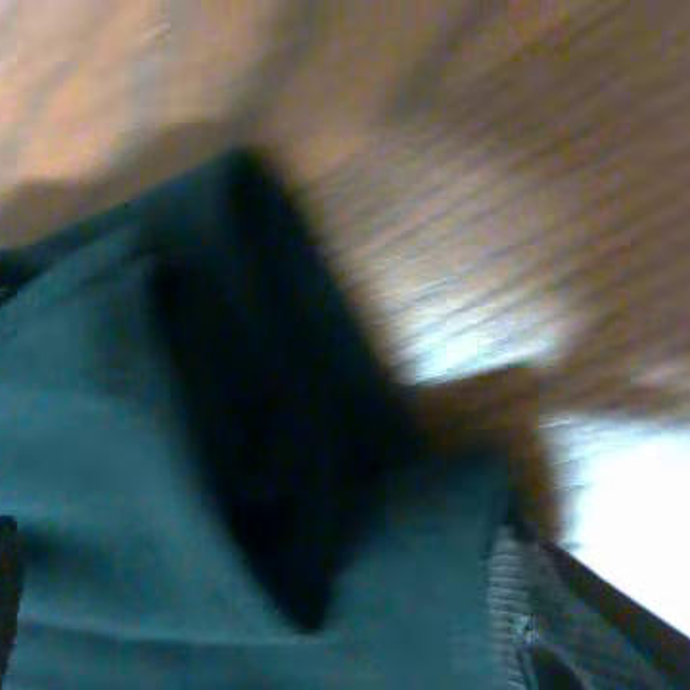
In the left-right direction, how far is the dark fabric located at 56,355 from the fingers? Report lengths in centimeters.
left by 4.5

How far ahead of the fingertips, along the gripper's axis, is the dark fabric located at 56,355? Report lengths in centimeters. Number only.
5.3

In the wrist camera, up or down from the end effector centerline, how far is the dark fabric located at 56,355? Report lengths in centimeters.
up by 1.1

